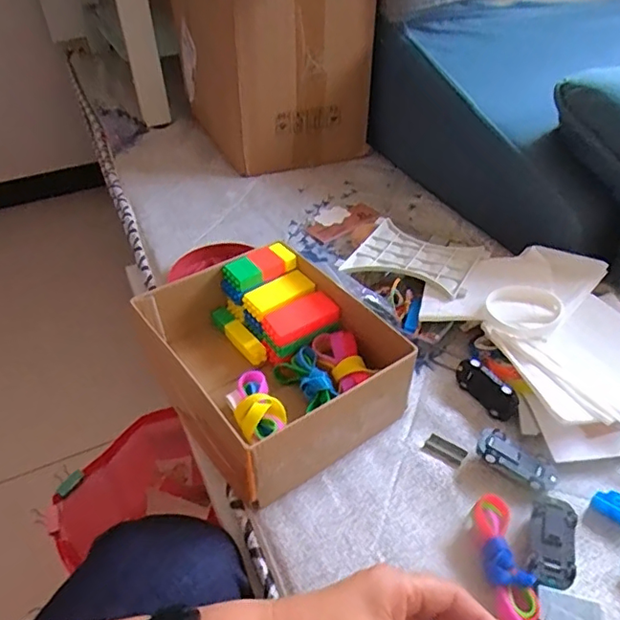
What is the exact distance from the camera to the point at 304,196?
32.15 inches

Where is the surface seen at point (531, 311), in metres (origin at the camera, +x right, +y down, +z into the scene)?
(0.213, 0.001, 0.536)

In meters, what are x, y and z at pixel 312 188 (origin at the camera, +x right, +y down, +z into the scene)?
(0.004, -0.185, 0.846)

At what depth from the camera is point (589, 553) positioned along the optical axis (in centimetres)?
40.8

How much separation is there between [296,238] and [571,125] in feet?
1.147

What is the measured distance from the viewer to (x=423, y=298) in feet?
1.939

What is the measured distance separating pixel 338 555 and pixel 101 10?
1.338 meters

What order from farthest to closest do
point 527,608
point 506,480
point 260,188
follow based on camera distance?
1. point 260,188
2. point 506,480
3. point 527,608

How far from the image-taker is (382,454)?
476 millimetres

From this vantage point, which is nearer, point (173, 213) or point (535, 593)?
point (535, 593)

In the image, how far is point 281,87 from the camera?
2.637 feet

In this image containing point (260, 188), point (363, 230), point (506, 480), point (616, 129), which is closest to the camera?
point (506, 480)

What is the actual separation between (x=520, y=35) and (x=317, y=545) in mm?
767

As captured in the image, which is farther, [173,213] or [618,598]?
[173,213]

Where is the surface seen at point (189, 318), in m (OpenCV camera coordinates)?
(-0.121, 0.008, 0.564)

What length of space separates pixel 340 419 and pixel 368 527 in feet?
0.275

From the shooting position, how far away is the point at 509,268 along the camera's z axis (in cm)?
60.1

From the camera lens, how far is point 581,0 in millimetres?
874

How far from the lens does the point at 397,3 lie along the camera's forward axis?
0.798m

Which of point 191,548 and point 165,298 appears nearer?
point 191,548

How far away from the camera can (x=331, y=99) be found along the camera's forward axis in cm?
84.7

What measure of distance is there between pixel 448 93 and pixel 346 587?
2.187ft

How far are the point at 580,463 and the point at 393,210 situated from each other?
441mm
